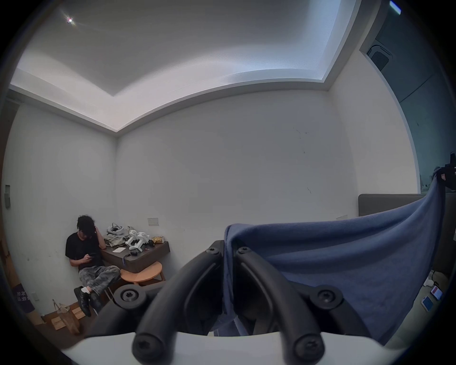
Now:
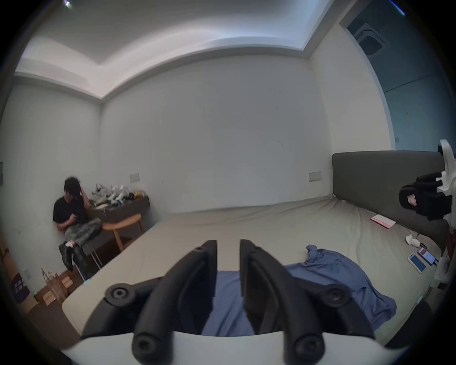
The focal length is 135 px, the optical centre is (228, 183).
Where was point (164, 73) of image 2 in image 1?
[182, 110]
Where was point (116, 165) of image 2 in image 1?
[133, 205]
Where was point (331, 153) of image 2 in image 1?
[358, 194]
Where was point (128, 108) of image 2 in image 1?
[145, 146]
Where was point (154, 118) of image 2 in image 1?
[174, 161]
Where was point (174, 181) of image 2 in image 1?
[197, 230]
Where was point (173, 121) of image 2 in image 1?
[195, 166]
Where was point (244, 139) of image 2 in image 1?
[272, 189]
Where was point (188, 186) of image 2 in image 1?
[212, 237]
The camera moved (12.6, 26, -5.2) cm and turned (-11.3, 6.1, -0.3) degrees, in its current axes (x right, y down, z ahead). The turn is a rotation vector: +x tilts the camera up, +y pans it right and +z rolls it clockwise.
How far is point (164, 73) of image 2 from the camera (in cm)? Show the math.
Match in image 1: (182, 110)
Lens distortion: too large to triangulate
Estimated depth ≈ 126.9 cm
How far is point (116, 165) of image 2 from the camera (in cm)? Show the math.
Match in image 1: (133, 205)
Lens distortion: too large to triangulate
Estimated depth ≈ 148.7 cm
